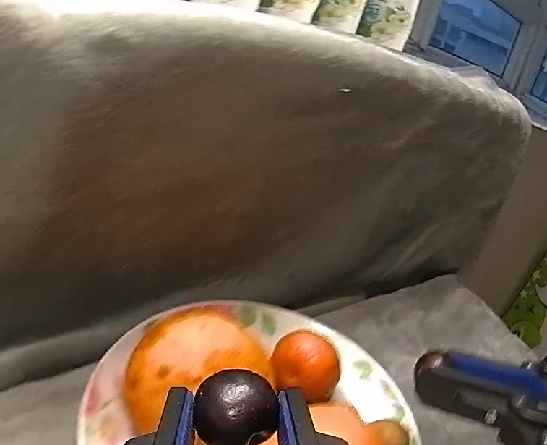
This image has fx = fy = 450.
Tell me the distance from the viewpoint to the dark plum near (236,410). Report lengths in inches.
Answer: 4.1 inches
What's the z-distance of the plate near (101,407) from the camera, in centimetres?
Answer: 18.5 centimetres
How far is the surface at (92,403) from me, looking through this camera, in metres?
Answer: 0.183 metres
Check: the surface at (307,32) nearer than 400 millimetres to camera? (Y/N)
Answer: Y
